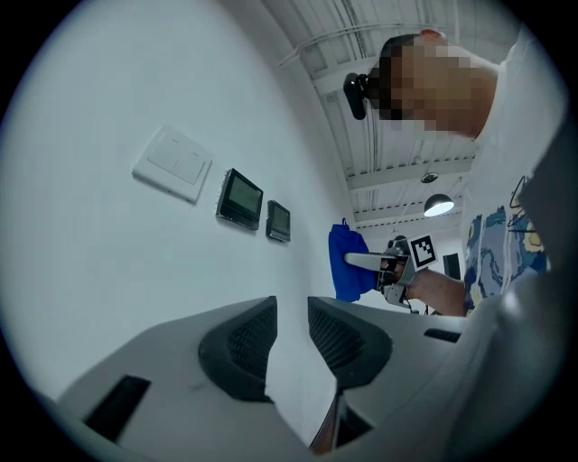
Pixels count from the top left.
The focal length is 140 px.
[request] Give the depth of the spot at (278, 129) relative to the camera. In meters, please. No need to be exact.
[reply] 0.38 m
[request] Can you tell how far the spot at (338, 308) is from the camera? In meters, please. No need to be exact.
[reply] 0.08 m
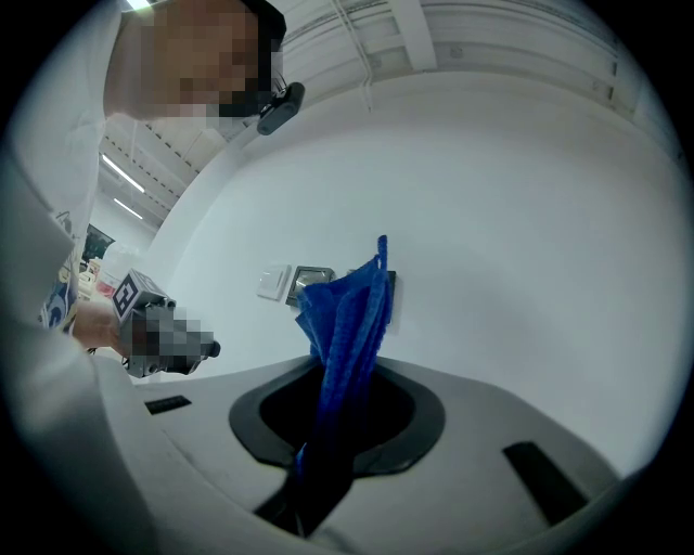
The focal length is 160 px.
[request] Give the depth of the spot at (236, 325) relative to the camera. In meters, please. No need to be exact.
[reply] 0.37 m
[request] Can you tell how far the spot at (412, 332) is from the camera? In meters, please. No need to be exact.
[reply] 0.21 m
